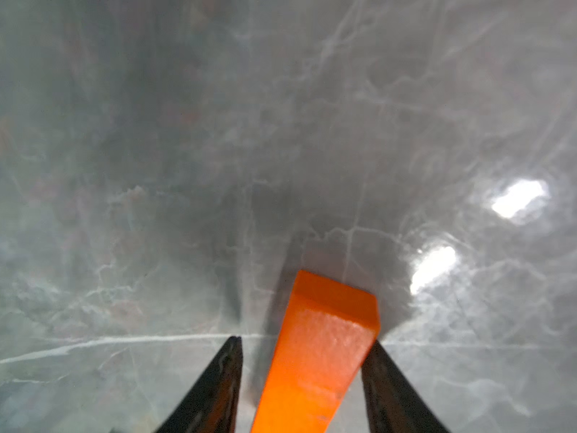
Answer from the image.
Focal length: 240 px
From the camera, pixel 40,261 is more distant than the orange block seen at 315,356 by three centimetres.
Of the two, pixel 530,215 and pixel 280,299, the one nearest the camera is pixel 530,215.
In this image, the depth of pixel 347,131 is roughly seven centimetres.
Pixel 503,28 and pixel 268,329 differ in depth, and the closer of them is pixel 503,28.
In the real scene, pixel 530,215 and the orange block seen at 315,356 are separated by seven centimetres, point to point.
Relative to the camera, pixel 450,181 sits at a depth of seven centimetres.
